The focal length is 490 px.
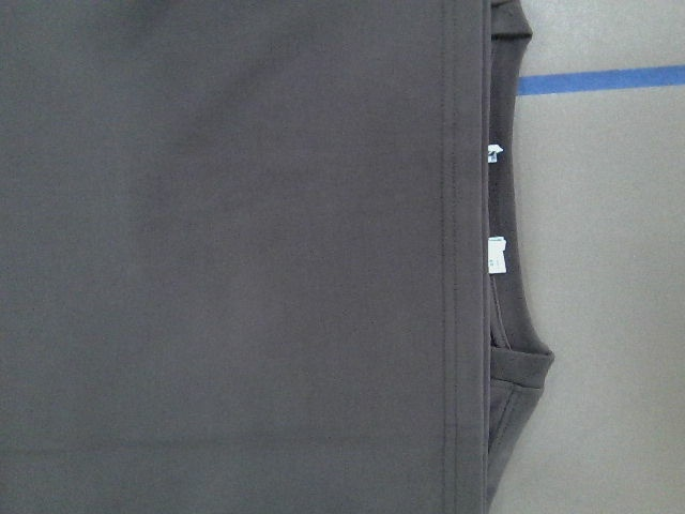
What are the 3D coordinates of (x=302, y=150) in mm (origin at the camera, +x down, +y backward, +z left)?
(-59, -277, 23)

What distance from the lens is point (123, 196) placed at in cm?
29.3

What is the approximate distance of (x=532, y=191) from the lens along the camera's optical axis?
10.34 inches

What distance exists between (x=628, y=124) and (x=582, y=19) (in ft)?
0.197

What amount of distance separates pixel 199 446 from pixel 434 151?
8.38 inches

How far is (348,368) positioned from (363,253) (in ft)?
0.212

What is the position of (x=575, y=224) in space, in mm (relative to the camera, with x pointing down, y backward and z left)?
(-16, -259, -121)

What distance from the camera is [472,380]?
263mm

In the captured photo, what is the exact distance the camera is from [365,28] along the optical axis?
270mm

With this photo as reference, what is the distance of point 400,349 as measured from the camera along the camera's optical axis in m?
0.269

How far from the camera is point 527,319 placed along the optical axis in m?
0.261

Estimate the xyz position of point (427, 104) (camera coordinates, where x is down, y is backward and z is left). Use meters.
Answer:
(-0.081, -0.265, -0.045)

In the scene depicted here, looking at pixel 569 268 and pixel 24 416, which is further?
pixel 24 416

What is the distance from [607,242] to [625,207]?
0.020 m

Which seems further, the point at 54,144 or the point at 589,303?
the point at 54,144

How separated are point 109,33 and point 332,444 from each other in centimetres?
27.3

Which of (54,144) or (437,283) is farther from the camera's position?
(54,144)

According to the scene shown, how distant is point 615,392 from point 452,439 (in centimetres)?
8.8

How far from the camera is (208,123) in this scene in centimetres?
28.6

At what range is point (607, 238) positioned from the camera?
0.844 ft

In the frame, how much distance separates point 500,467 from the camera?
0.865 feet
